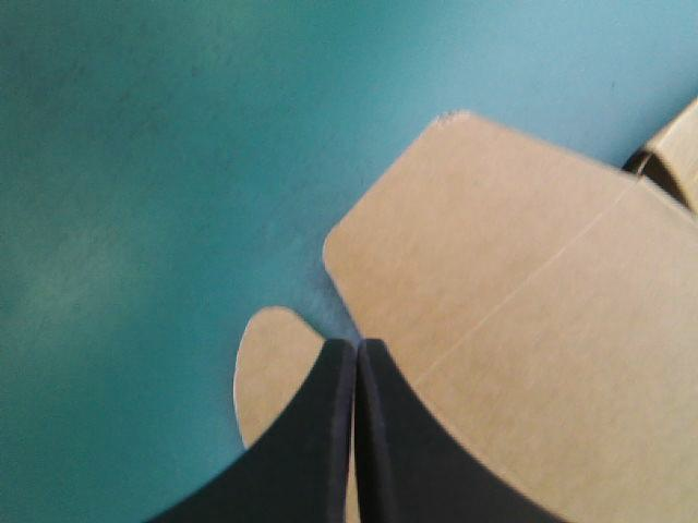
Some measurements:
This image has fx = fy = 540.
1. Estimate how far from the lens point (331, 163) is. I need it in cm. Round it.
About 38 centimeters
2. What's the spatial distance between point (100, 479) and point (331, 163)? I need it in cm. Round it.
About 25 centimeters
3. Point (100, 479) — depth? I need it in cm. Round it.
About 34 centimeters
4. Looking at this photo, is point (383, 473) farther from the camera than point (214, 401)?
No
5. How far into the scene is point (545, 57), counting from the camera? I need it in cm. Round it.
About 39 centimeters
